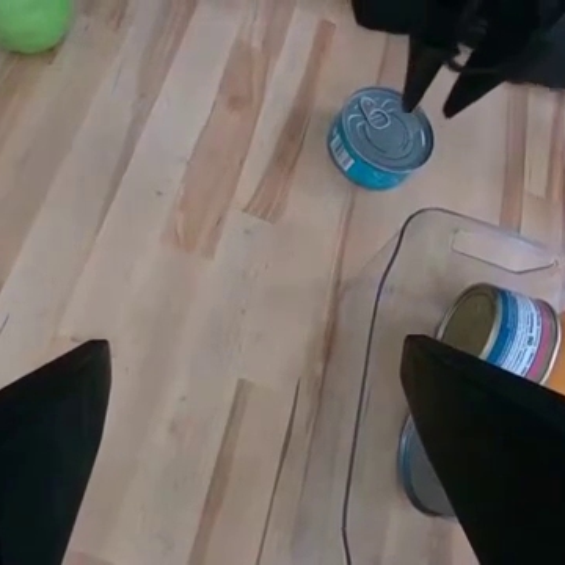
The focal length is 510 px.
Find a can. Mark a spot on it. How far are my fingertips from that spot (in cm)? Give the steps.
Where the fingertips would meet: pixel (269, 367), depth ≈ 10.9 cm
Can: pixel (382, 134), depth ≈ 43.1 cm
Forward = object depth − fingertip depth = 43.1 − 10.9 = 32.2 cm
Right of the fingertips ≈ 12.7 cm
Down from the fingertips ≈ -14.2 cm
Straight-line distance = √(forward² + right² + down²) = √(32.2² + 12.7² + (-14.2)²) = 37.4 cm
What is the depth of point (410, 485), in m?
0.35
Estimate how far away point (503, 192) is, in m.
0.48
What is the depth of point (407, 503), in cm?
36.5
